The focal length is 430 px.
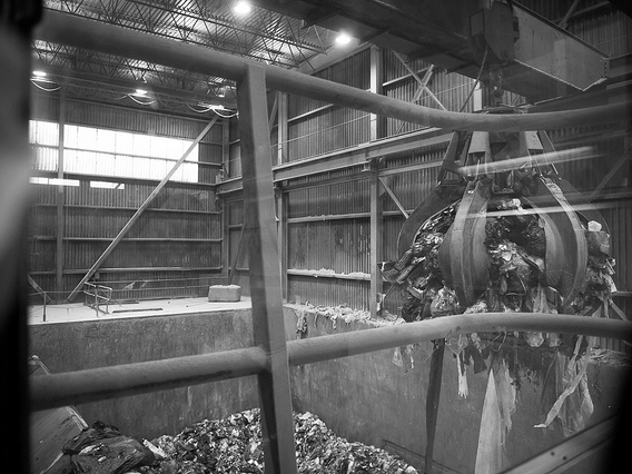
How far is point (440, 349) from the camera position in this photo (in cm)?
194

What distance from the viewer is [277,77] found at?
45.1 inches

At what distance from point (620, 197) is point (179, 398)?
7797 mm

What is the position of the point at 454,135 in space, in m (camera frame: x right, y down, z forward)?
(0.78, -0.58, 2.44)

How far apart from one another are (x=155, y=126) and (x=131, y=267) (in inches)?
152

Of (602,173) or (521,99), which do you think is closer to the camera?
(602,173)

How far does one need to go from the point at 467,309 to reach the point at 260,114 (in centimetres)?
139

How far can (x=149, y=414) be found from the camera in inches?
300

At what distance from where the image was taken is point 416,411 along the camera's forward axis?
22.4 feet

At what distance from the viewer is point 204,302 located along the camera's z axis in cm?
1000

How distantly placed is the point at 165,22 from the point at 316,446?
28.9 feet

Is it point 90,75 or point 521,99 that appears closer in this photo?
point 521,99

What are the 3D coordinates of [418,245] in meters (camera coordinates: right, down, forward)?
(0.54, 0.04, 2.25)

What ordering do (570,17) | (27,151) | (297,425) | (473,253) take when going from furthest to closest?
(297,425)
(570,17)
(473,253)
(27,151)

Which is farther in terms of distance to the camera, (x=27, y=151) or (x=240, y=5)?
(x=240, y=5)

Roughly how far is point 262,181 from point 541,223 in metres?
1.58

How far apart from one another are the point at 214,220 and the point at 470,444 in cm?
688

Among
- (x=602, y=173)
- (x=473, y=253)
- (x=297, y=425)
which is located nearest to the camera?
(x=473, y=253)

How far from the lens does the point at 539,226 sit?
206 centimetres

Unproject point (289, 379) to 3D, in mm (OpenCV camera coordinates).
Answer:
(-61, 334, 1013)

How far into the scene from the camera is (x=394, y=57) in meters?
8.69

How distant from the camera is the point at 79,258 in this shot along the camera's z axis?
631 centimetres

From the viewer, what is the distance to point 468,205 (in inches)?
83.2
